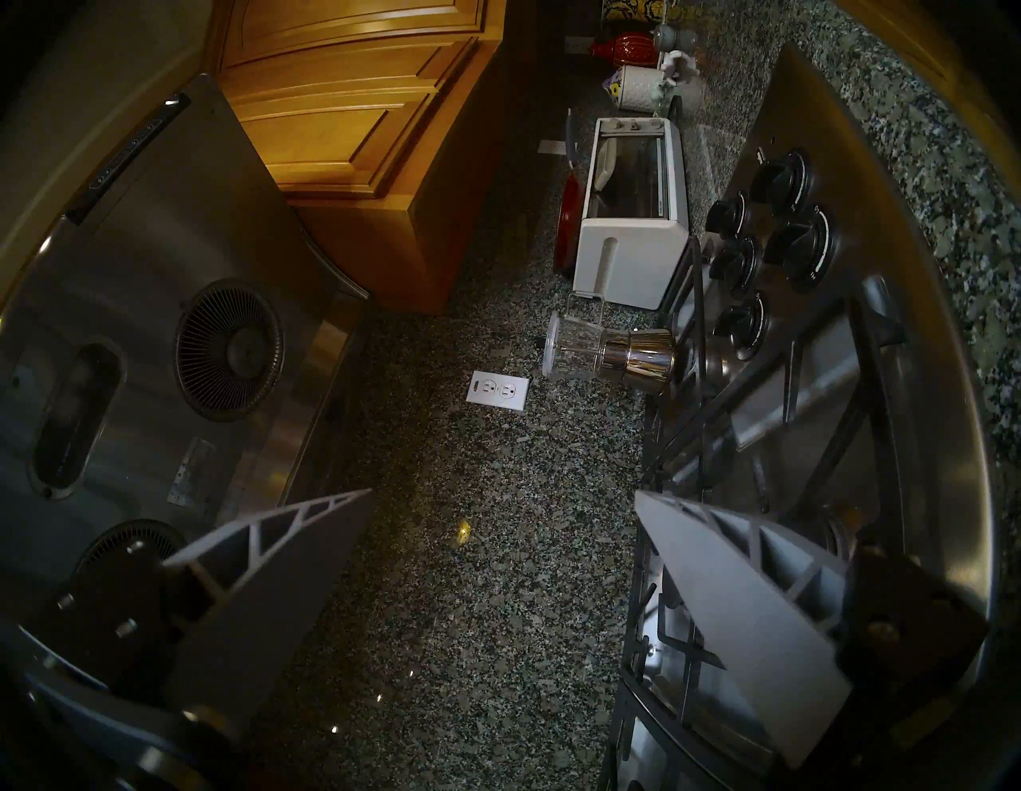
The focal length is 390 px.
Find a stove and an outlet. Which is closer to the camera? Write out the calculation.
Stove: pixel (820, 410), depth ~ 21.2 cm
Outlet: pixel (491, 388), depth ~ 76.0 cm
Compare the depths: 21.2 < 76.0
Answer: stove
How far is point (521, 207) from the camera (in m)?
0.98
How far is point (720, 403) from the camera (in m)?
0.35
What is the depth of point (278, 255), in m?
0.62
